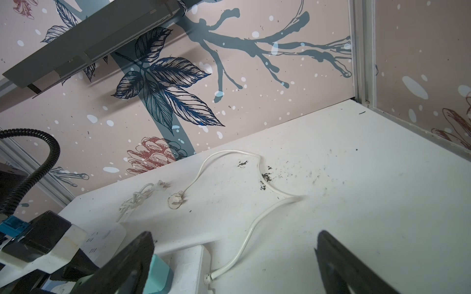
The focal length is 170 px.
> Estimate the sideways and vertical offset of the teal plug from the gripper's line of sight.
9.0 cm left and 13.9 cm down
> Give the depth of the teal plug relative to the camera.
20.1 cm
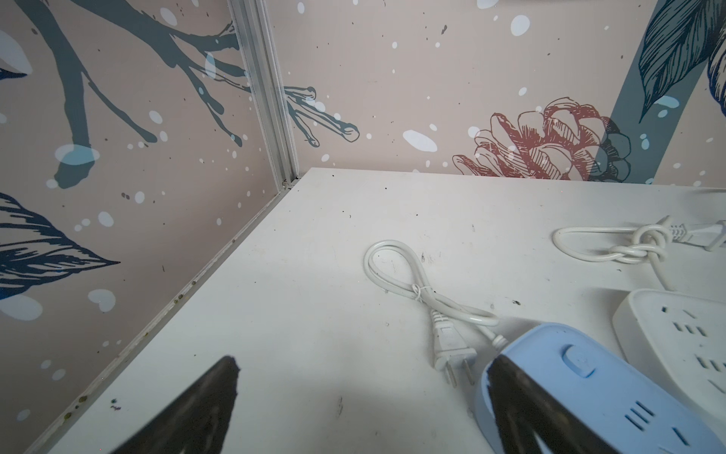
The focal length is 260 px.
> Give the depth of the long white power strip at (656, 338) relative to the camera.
17.5 cm
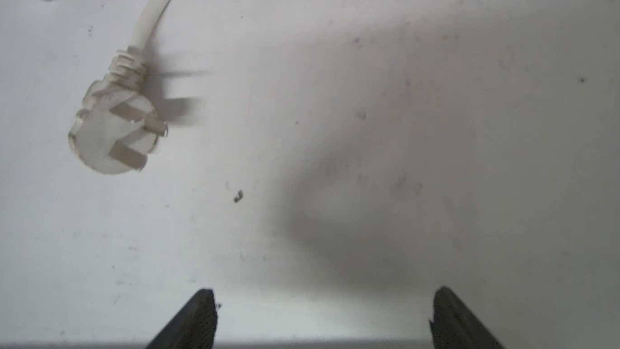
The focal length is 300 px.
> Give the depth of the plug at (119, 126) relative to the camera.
11.7 cm
